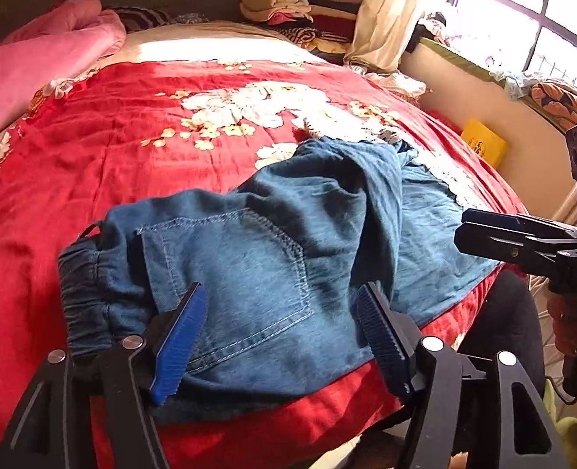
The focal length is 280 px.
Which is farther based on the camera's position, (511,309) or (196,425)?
(511,309)

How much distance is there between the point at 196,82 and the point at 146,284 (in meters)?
0.472

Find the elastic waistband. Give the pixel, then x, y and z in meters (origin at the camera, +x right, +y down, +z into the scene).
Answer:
(85, 293), at (-0.114, 0.035, 0.124)

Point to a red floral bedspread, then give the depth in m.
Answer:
[109,143], 0.283 m

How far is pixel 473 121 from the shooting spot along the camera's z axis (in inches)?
49.66

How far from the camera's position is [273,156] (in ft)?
1.066

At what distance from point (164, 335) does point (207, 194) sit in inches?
5.84

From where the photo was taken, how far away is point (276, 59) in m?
0.696

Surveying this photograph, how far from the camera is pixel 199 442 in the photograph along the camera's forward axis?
134 millimetres

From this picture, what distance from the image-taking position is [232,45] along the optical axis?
81.9 centimetres

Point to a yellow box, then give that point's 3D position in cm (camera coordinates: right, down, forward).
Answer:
[483, 141], at (109.1, -49.9, 120.9)

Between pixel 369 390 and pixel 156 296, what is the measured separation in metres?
0.166

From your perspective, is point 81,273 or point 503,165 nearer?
point 81,273

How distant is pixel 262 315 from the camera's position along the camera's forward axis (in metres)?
0.172

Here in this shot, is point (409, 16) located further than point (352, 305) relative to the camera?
Yes

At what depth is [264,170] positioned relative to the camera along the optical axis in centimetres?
25.3

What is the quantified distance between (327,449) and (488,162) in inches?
64.20

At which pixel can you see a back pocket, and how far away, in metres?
(232, 274), 0.177 metres

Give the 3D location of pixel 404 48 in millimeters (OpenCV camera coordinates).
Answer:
(795, -1239, 1450)

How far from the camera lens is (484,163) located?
48.5 centimetres

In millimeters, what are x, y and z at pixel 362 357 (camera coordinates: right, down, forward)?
(54, 89, 182)
